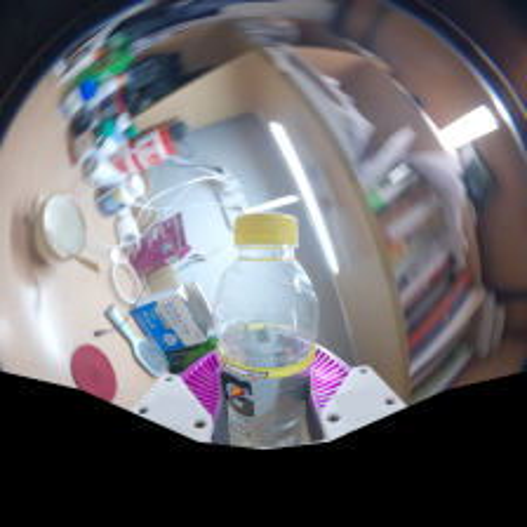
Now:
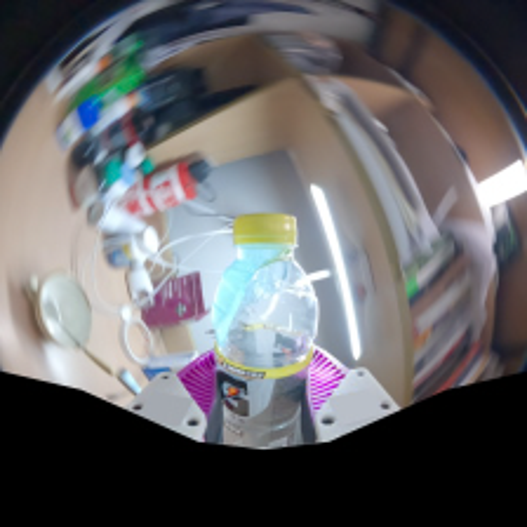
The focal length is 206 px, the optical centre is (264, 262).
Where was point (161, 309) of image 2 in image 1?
[147, 251]
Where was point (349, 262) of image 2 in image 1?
[310, 178]
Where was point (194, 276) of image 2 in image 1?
[176, 217]
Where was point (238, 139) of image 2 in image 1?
[211, 103]
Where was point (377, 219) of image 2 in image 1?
[325, 134]
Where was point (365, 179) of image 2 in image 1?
[313, 108]
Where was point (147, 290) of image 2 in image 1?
[134, 234]
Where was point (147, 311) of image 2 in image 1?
[134, 256]
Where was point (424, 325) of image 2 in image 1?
[396, 235]
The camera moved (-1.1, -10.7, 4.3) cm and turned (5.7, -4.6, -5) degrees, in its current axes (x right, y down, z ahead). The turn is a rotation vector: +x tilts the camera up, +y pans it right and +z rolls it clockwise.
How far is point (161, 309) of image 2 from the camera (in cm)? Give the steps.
Same point in image 1: (147, 251)
Lens distortion: too large to triangulate
Estimated depth ≈ 40.9 cm
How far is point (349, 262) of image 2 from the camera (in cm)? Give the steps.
Same point in image 1: (310, 178)
Lens distortion: too large to triangulate
Estimated depth ≈ 30.6 cm
